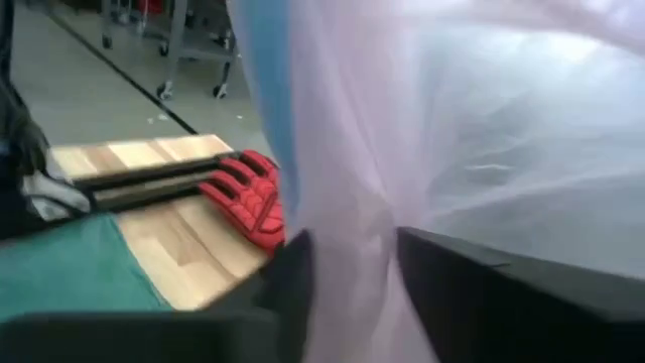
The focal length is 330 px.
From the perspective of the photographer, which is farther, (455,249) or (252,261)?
(252,261)

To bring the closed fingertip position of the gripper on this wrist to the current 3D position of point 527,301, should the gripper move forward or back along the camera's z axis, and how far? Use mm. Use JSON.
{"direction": "back", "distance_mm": 59}

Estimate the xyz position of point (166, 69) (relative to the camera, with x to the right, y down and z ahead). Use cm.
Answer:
(-135.4, -99.2, 280.2)

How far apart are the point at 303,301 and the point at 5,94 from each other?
392 mm

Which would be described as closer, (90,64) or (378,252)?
(378,252)

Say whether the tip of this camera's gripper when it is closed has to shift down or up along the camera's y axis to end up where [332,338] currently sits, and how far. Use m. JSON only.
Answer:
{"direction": "down", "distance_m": 0.031}

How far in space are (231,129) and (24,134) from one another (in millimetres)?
2434

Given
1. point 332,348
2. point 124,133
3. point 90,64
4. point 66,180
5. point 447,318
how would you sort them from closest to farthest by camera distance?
point 447,318, point 332,348, point 66,180, point 124,133, point 90,64

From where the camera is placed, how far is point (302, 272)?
0.087 meters

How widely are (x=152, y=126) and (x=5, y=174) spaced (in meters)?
2.162

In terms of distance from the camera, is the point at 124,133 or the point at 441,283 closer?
the point at 441,283

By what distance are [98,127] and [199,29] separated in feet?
5.776

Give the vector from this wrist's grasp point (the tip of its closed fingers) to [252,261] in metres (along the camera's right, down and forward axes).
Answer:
(-0.112, 0.093, 0.358)

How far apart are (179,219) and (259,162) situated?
151 millimetres

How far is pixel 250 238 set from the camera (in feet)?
1.557

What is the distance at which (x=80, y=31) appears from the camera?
3.195m

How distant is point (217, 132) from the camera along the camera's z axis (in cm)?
254.9

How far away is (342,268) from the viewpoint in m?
0.106

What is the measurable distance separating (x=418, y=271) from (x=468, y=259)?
0.062 ft

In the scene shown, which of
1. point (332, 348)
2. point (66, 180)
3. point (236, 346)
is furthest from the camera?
point (66, 180)

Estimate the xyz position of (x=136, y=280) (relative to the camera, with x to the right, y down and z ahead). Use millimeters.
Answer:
(-196, 101, 339)

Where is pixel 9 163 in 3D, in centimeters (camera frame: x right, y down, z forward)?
(-30.2, -1.9, 31.1)

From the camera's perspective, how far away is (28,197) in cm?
35.7

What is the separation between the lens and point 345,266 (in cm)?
10.6

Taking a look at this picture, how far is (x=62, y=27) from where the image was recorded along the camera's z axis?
3.099 metres

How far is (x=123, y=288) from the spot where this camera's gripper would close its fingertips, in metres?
0.316

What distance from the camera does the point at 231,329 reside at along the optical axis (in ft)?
0.154
